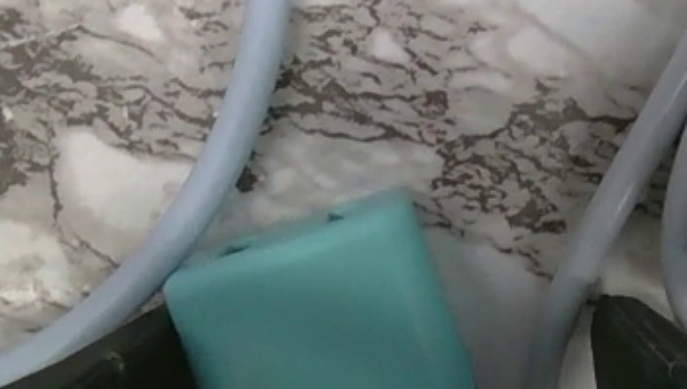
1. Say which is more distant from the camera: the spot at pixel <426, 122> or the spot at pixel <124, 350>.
the spot at pixel <426, 122>
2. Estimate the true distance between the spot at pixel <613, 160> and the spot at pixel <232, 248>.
0.067m
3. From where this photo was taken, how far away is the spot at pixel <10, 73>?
0.151m
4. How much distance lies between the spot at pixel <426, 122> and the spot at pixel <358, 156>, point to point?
0.013m
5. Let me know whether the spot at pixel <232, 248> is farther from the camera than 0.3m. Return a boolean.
false
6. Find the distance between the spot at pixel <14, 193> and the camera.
0.154m
